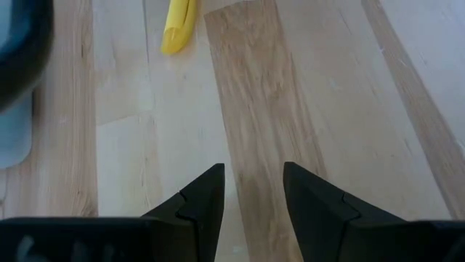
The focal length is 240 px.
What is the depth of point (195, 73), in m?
0.147
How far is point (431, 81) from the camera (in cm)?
11.4
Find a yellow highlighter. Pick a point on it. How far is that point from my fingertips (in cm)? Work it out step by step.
Where the fingertips would meet: at (256, 174), depth ≈ 11.0 cm
Yellow highlighter: at (183, 29), depth ≈ 15.0 cm
Forward = object depth − fingertip depth = 15.0 − 11.0 = 4.0 cm
Right of the fingertips ≈ -4.3 cm
Down from the fingertips ≈ -8.5 cm
Total distance = √(forward² + right² + down²) = √(4.0² + (-4.3)² + (-8.5)²) = 10.3 cm
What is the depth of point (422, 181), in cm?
10.6
